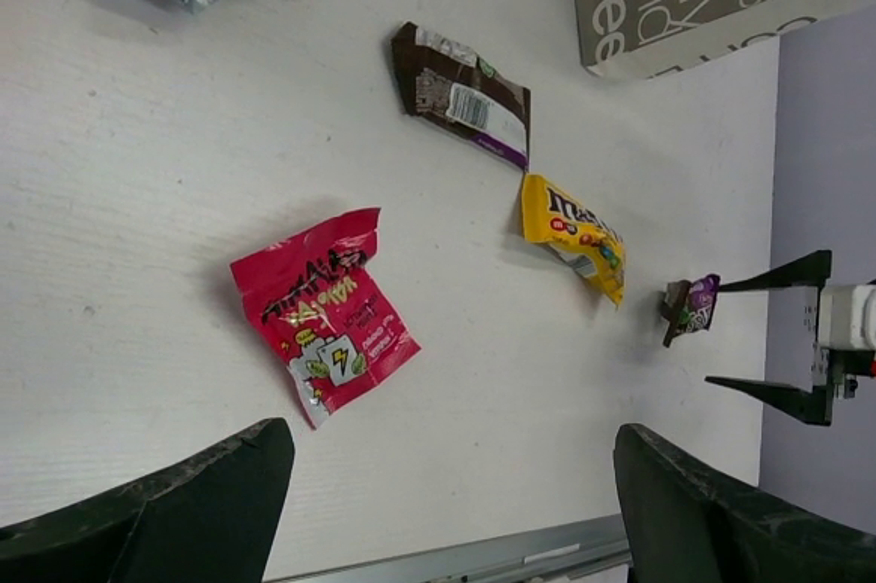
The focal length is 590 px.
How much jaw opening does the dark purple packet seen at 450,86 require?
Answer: A grasp on the dark purple packet seen at 450,86 requires a jaw opening of about 51 mm.
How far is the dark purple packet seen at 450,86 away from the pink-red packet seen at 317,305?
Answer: The distance from the dark purple packet seen at 450,86 to the pink-red packet seen at 317,305 is 168 mm.
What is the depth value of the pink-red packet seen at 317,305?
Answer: The image puts the pink-red packet seen at 317,305 at a depth of 311 mm.
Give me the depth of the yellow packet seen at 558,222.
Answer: The distance from the camera to the yellow packet seen at 558,222 is 429 mm.
